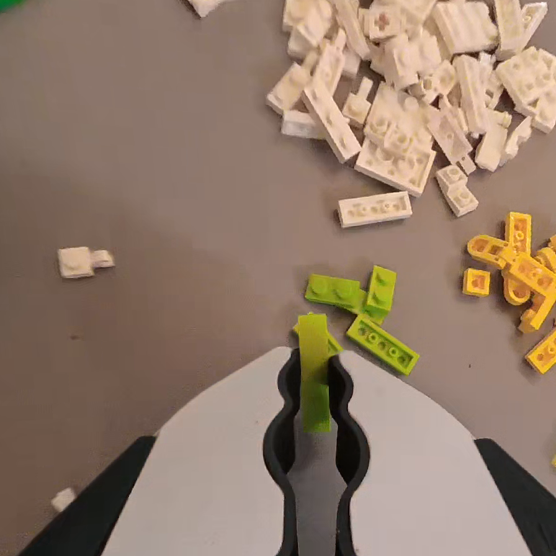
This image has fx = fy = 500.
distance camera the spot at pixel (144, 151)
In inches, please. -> 6.8 inches
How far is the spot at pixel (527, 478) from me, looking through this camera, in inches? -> 3.0 inches
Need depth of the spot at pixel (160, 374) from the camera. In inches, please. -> 6.0 inches
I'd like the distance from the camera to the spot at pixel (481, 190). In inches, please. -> 7.2 inches
